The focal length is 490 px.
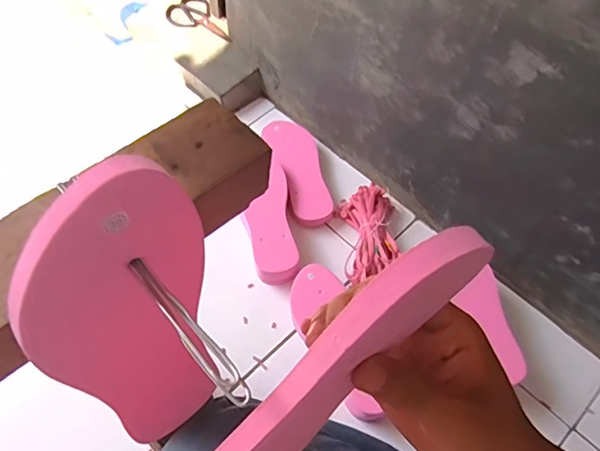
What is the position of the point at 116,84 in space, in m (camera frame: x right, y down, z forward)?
(-0.429, -0.327, 1.146)

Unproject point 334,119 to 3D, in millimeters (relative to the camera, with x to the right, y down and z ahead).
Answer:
(66, -202, 957)

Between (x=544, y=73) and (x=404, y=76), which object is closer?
(x=544, y=73)

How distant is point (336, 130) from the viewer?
974mm

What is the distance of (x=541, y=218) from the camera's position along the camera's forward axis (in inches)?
28.67

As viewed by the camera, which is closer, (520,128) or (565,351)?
(520,128)

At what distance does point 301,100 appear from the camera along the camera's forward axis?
100.0 centimetres

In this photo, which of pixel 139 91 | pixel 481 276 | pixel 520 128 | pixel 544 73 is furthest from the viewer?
pixel 139 91

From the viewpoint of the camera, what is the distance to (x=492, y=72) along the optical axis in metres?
0.65

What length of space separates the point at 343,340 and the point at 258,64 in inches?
36.72

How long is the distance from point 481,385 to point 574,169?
0.50 m

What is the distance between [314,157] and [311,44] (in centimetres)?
20.6

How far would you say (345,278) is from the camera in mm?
837

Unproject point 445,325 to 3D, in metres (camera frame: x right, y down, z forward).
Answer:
(0.072, 0.050, 0.244)

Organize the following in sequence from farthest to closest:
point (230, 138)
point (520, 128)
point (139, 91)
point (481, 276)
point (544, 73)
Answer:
point (139, 91) > point (481, 276) > point (520, 128) > point (544, 73) > point (230, 138)

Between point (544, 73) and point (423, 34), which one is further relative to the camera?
point (423, 34)

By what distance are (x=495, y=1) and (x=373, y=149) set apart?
0.36 meters

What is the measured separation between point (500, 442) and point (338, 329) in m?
0.13

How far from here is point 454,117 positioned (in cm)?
74.2

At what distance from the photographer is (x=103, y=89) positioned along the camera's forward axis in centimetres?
114.9

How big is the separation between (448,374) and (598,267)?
567mm

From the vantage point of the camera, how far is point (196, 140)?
0.905ft

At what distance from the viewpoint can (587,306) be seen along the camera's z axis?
0.75 meters
